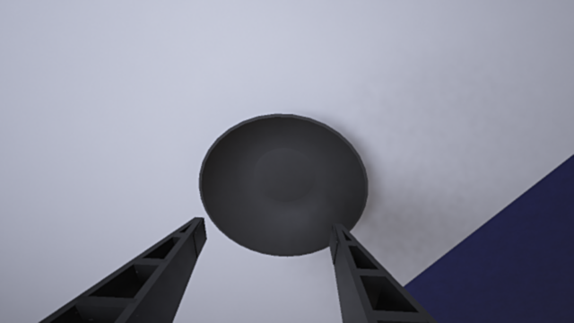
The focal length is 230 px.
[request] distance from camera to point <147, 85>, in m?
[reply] 0.25m.
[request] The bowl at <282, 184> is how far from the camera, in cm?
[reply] 30cm.
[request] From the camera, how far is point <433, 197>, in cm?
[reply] 30cm.
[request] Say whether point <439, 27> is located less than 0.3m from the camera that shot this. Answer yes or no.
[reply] Yes.
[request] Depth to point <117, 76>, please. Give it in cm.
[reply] 25cm.
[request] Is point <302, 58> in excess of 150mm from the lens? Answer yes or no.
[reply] Yes.
